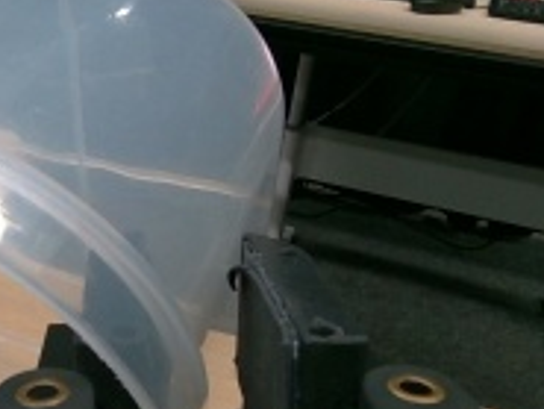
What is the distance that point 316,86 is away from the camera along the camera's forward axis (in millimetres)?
1870

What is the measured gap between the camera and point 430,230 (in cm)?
212.1

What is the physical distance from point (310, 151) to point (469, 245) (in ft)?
2.133

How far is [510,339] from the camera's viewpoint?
1694 millimetres

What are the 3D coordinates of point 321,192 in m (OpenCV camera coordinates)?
(0.154, -0.037, 2.220)

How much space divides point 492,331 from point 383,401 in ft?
5.741

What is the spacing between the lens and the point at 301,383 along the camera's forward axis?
7.3 cm

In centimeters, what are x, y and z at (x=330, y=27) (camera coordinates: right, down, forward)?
(8.4, -27.3, 104.9)

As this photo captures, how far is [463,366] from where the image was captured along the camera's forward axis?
61.80 inches

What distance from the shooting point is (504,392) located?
4.968ft

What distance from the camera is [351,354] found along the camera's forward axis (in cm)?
7.4

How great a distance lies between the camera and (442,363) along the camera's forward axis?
157.0 centimetres

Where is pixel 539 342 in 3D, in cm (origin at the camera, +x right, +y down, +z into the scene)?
(63.8, 34.2, 170.6)

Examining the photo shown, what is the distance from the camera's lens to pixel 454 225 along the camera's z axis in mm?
2138
